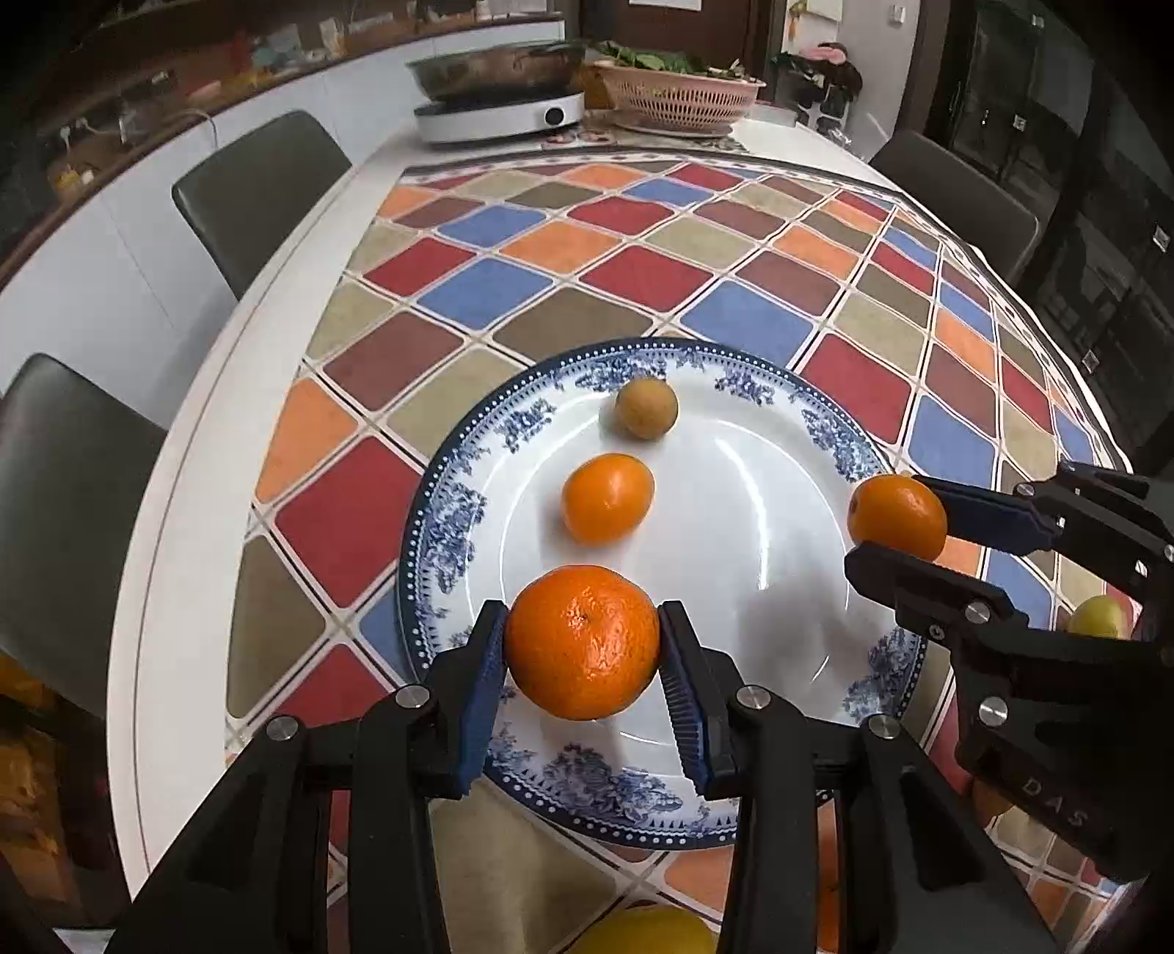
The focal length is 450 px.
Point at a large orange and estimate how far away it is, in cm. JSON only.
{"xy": [582, 643], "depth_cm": 9.6}
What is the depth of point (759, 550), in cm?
17.2
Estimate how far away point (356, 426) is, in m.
0.213
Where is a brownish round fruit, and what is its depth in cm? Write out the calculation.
Position in the image: (646, 408)
Edge pixels: (612, 409), (679, 409)
Span in the image = 679 - 612 = 67 px
Real span ≈ 2.9 cm
Distance from the camera = focal length * real span / span in the image = 450 * 2.9 / 67 = 19.5 cm
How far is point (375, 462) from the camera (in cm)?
20.1
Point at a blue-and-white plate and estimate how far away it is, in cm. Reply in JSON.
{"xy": [456, 514], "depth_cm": 17.4}
